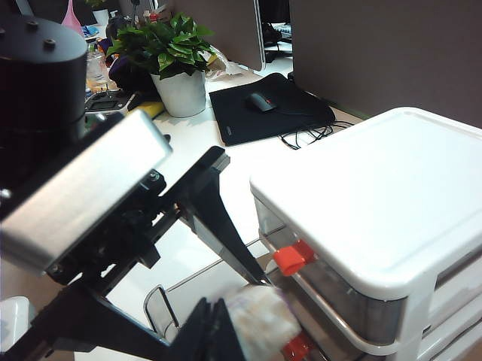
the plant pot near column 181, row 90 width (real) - 125 millimeters
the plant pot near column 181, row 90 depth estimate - 941 millimeters
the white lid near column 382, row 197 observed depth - 206 millimeters
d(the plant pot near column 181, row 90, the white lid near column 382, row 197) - 819 millimeters
